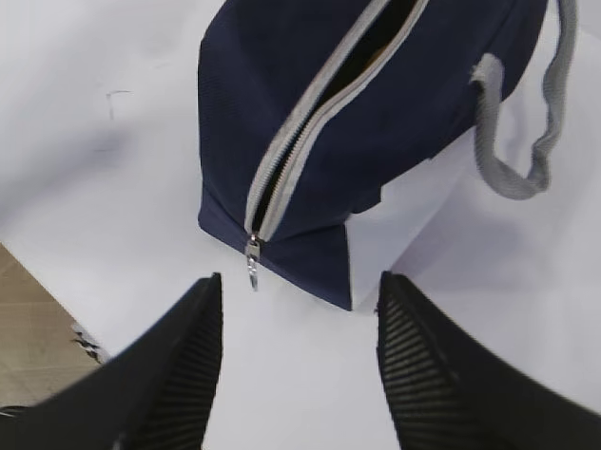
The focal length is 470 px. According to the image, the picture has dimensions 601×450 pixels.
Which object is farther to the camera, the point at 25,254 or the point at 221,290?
the point at 25,254

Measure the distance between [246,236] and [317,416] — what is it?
5.37 inches

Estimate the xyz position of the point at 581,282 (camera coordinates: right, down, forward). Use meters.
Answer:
(0.224, 0.046, 0.376)

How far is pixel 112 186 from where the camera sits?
0.387 metres

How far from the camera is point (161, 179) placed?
1.286ft

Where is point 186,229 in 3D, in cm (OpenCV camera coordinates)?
(-9.1, 0.3, 37.6)

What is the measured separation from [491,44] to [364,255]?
205mm

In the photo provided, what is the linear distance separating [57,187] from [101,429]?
1.216 ft

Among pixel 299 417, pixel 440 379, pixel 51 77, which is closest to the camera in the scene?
pixel 440 379

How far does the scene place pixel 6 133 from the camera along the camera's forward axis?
1.316 feet

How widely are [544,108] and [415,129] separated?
12.75 inches

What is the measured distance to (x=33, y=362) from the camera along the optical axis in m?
1.128

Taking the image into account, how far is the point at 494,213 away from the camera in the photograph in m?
0.400

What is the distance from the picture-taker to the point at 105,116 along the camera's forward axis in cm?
41.3

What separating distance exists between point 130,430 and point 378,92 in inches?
7.03

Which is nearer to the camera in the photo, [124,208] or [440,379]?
[440,379]

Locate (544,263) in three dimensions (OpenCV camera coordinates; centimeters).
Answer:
(19.8, 3.1, 38.2)

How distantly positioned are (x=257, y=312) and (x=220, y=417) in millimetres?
74

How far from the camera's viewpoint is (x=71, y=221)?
0.373 meters

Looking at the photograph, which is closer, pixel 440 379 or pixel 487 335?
pixel 440 379

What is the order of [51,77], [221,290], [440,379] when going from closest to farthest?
[440,379], [221,290], [51,77]

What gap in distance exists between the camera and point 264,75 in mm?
206

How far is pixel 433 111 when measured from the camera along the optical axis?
199mm
